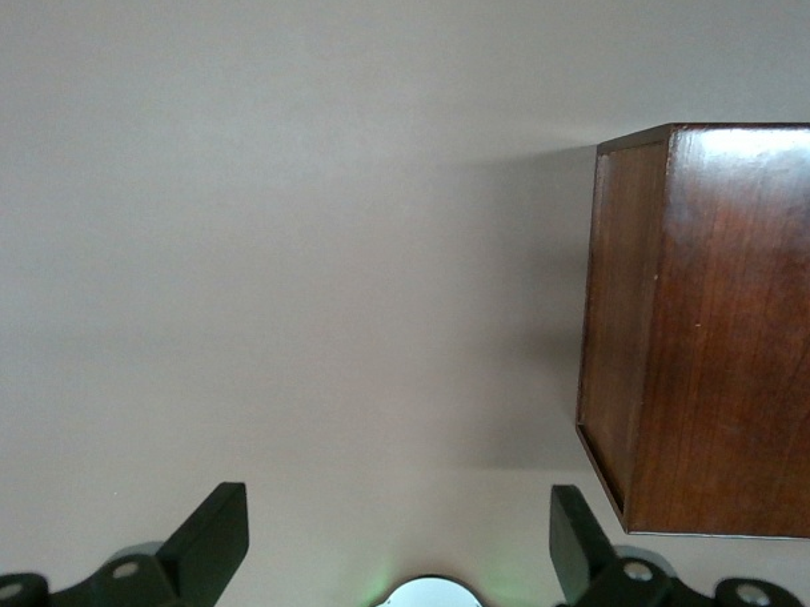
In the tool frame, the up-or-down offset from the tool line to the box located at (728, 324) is 3.6 cm up.
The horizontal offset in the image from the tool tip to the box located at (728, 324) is 24.4 cm to the right.
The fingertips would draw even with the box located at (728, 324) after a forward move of 24.4 cm.
